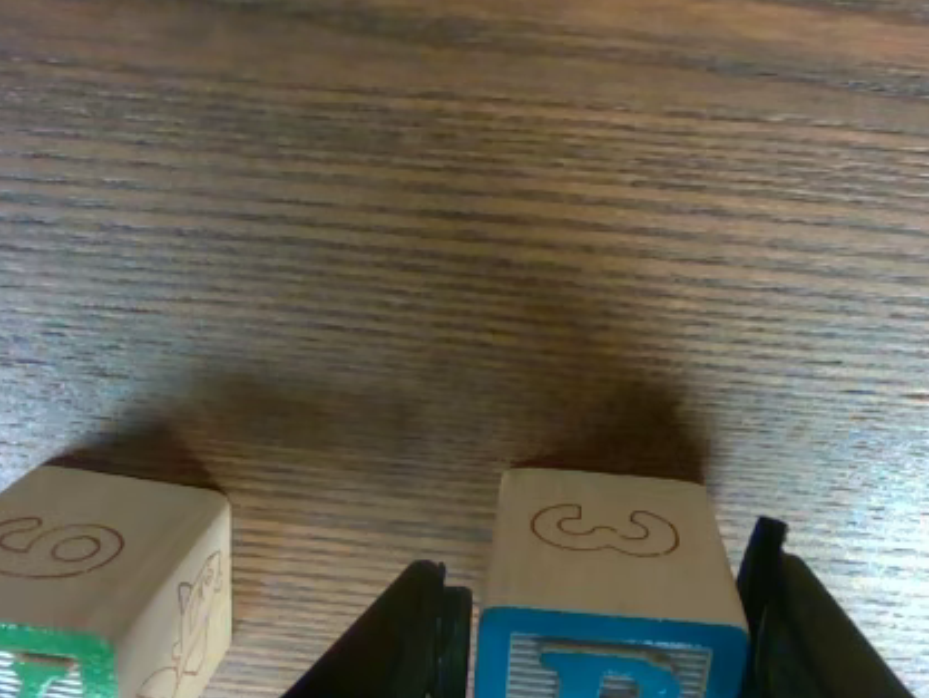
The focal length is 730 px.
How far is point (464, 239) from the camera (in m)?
0.096
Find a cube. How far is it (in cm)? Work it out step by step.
Position in the image: (611, 663)
Opposite edges: (483, 604), (744, 617)
Apparent span = √((744 - 483)² + (617 - 604)²) = 261 px
Physical span ≈ 2.9 cm
Distance = focal length · physical span / apparent span = 730 · 2.9 / 261 = 8.1 cm
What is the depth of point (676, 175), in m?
0.092
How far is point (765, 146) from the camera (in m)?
0.091
